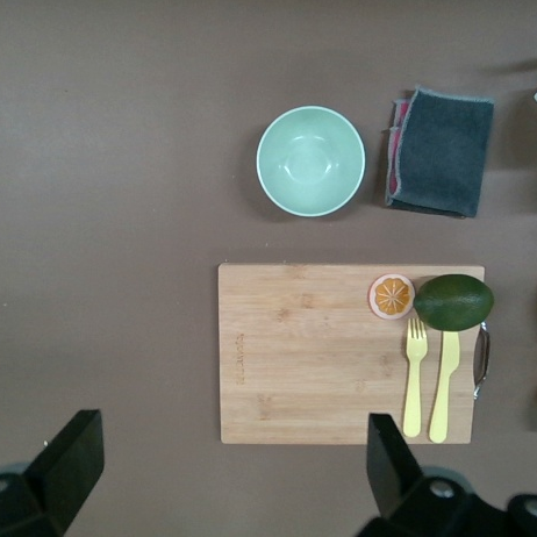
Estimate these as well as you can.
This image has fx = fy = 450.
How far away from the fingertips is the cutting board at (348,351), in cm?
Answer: 42.8cm
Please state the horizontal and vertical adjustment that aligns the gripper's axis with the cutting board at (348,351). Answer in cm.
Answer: right 11.5cm, down 10.4cm
